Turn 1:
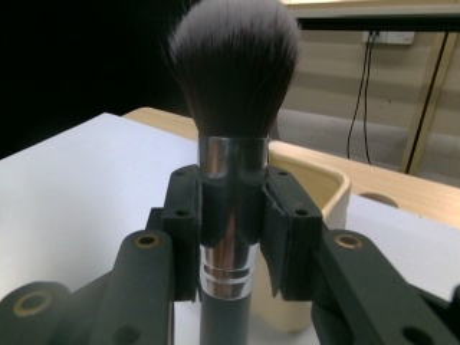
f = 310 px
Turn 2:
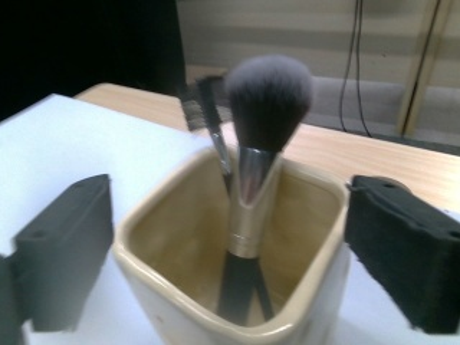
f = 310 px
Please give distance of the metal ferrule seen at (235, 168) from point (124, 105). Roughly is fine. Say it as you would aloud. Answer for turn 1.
one hundred forty-nine centimetres
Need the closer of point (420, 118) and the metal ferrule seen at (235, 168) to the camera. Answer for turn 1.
the metal ferrule seen at (235, 168)
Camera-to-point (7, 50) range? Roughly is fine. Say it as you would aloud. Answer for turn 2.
ninety-two centimetres
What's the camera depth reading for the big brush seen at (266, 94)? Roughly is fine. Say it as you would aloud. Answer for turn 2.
twelve centimetres
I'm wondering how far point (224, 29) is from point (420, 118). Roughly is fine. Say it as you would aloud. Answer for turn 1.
one hundred forty-eight centimetres
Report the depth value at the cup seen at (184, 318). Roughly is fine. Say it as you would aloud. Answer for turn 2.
ten centimetres
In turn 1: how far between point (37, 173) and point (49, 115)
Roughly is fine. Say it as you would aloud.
eighty-one centimetres
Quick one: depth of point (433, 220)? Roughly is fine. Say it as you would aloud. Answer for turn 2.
seven centimetres
